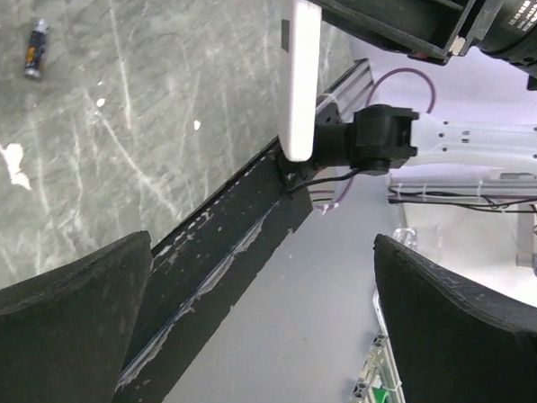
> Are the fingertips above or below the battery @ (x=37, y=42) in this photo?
Below.
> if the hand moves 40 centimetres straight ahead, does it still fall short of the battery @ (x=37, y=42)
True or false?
False.
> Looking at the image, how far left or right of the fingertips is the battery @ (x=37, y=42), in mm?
Left 163 millimetres.
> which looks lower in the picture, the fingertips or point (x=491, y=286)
Point (x=491, y=286).
